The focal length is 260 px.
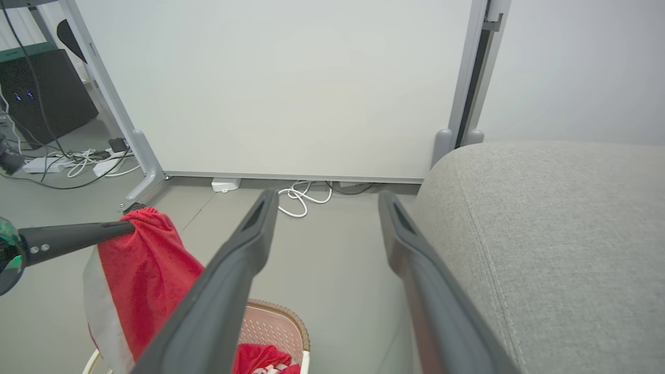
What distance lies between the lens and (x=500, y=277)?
210mm

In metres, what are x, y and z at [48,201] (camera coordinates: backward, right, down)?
(-0.940, -1.107, 0.065)

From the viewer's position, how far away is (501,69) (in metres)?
0.557

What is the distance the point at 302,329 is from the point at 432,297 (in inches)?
13.74

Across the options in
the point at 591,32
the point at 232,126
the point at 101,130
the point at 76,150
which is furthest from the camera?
the point at 101,130

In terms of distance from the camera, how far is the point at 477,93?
0.596 m

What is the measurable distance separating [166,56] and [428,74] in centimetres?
67.4

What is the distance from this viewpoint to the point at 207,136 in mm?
793

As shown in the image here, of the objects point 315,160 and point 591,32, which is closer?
point 591,32

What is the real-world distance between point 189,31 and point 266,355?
738 millimetres

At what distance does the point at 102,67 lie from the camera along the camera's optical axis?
704 millimetres

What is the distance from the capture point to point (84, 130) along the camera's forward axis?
5.274ft

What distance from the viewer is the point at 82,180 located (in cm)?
105.0

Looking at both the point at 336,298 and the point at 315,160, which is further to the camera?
the point at 315,160

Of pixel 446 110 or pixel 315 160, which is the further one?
pixel 315 160

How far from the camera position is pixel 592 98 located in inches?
21.73

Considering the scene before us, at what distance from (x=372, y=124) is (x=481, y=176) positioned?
1.348ft

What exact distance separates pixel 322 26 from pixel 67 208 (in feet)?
3.639

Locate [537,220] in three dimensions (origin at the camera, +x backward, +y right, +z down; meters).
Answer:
(-0.235, 0.197, 0.033)

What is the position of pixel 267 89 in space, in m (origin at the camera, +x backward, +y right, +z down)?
(-0.673, -0.167, -0.255)

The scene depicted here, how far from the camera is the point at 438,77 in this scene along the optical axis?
59.3 centimetres

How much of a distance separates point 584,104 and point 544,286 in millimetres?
632

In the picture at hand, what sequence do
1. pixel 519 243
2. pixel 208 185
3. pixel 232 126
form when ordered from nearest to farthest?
pixel 519 243, pixel 232 126, pixel 208 185
